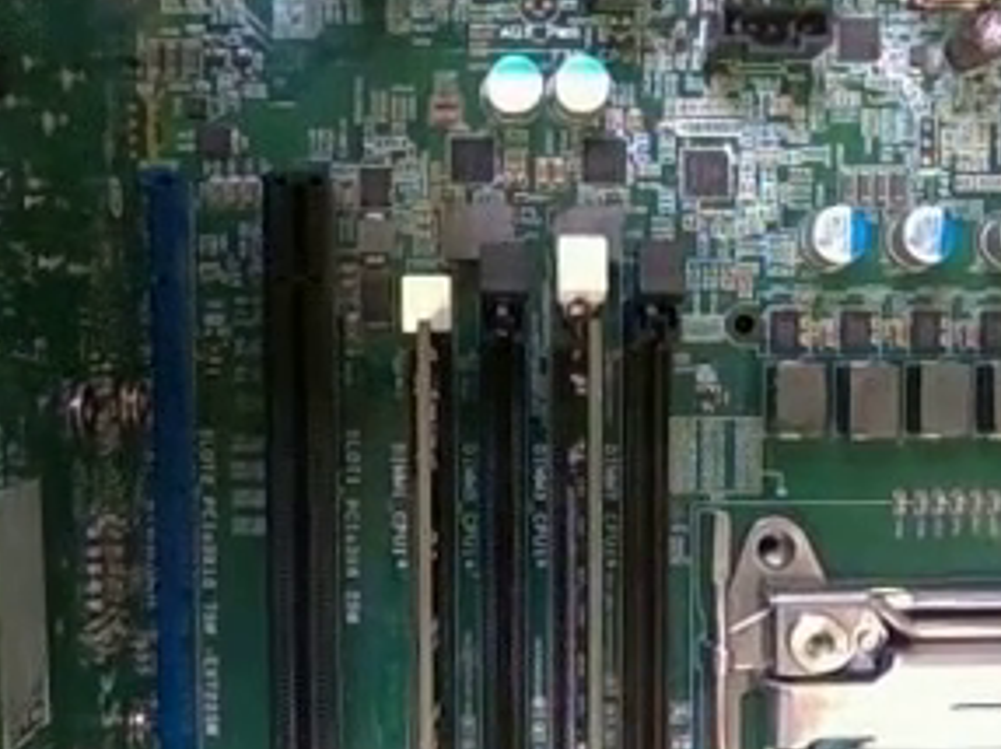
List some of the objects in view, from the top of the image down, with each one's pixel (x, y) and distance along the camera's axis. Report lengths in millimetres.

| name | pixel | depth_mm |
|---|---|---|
| cylindrical capacitor | [579, 89] | 187 |
| cylindrical capacitor | [516, 89] | 188 |
| cylindrical capacitor | [838, 236] | 192 |
| cylindrical capacitor | [925, 236] | 192 |

